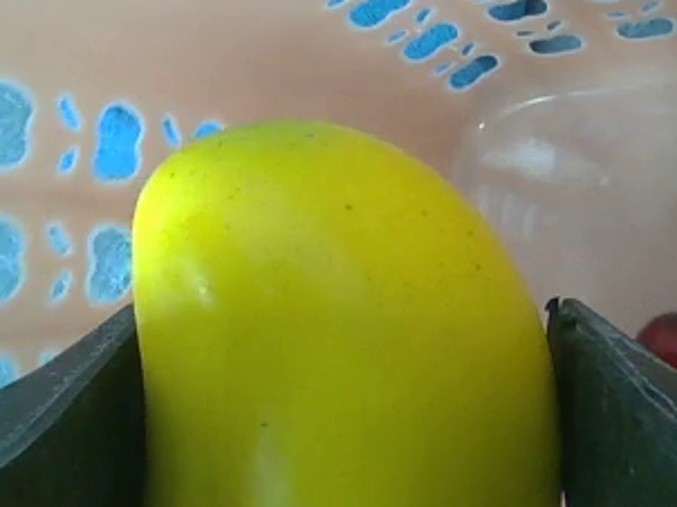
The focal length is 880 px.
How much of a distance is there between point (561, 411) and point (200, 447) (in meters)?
0.057

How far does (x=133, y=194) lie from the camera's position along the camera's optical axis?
16.4 centimetres

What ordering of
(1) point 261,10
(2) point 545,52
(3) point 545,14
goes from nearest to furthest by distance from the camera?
1. (1) point 261,10
2. (3) point 545,14
3. (2) point 545,52

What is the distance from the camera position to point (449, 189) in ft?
0.420

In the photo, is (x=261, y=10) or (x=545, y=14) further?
(x=545, y=14)

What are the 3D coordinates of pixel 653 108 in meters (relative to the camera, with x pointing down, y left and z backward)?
(-0.036, -0.079, -0.215)

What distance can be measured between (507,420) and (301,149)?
0.150 feet

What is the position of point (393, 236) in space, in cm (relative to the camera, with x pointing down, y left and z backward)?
(-0.2, -0.7, -11.5)

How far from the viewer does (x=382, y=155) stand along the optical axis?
12.3 cm

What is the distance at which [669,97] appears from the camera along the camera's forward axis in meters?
0.213

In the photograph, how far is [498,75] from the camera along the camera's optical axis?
223 millimetres

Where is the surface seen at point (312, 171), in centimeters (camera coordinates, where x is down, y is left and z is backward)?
(-1.1, 0.3, -11.7)

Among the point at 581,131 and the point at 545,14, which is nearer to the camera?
the point at 545,14

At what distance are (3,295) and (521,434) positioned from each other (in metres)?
0.085

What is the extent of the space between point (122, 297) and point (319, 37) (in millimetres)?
68

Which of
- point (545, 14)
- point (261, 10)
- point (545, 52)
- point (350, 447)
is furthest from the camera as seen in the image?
point (545, 52)

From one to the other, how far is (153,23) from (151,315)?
6.5 centimetres

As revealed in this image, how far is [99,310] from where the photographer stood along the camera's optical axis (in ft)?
0.523

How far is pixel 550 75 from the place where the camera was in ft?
0.729

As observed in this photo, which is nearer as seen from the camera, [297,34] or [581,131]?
[297,34]

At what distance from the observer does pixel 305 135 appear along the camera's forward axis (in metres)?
0.123

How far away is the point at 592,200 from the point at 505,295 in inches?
4.40

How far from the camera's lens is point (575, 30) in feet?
0.652
